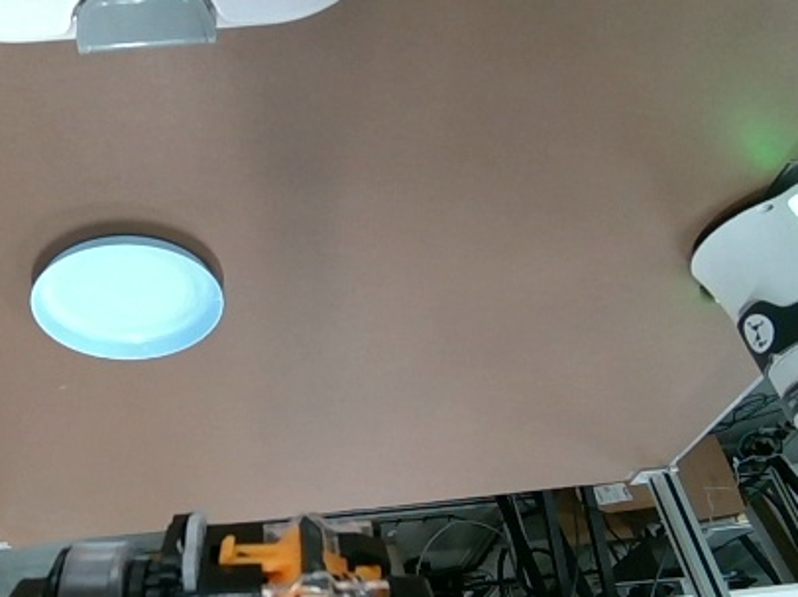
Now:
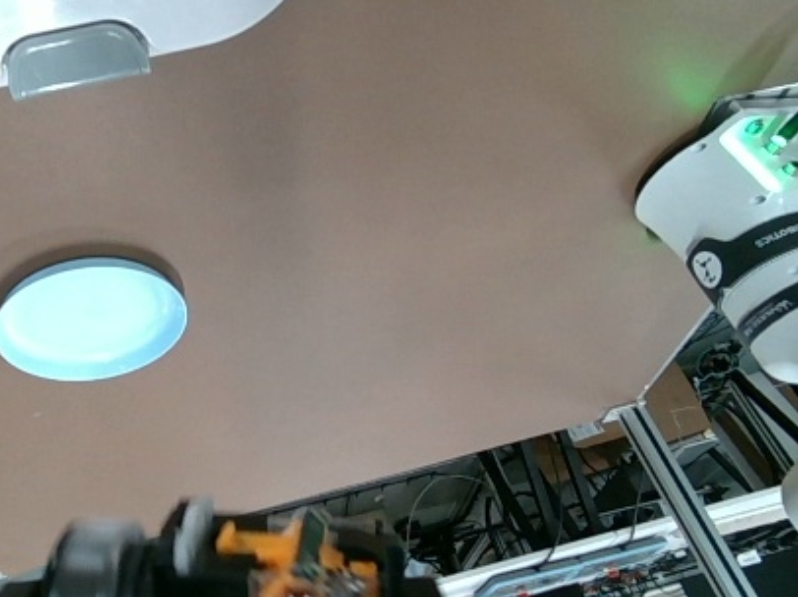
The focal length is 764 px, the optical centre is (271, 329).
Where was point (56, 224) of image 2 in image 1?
[106, 197]
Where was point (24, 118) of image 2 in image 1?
[87, 78]
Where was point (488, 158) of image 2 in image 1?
[545, 190]
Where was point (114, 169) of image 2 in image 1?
[171, 150]
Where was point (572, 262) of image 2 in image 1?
[619, 310]
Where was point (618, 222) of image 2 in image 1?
[671, 275]
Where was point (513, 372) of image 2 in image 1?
[545, 416]
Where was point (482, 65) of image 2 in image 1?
[551, 94]
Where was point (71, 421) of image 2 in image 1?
[95, 399]
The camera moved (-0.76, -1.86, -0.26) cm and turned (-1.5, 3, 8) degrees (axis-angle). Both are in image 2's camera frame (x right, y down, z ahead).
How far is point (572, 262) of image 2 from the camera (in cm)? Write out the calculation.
Match in image 1: (619, 310)
Lens distortion: small
With the camera's turn undone = (619, 310) rotated by (1.5, -3, -8) degrees = (565, 246)
Shift in y = 246 - 262 = -16 px
Pixels from centre = 246 - 329 = -83 px
Depth = (focal length · move down - pixels from centre · move ahead) / shift = (764 · (-1.86) - (-83) · (-0.26)) / (-16) = (-1421.04 - 21.58) / (-16) = -1442.62 / (-16) = 90.2 cm
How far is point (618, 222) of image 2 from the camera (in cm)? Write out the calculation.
Match in image 1: (671, 275)
Lens distortion: small
With the camera's turn undone = (671, 275) rotated by (1.5, -3, -8) degrees = (610, 205)
Shift in y = 205 - 222 = -17 px
Pixels from centre = 205 - 329 = -124 px
Depth = (focal length · move down - pixels from centre · move ahead) / shift = (764 · (-1.86) - (-124) · (-0.26)) / (-17) = (-1421.04 - 32.24) / (-17) = -1453.28 / (-17) = 85.5 cm
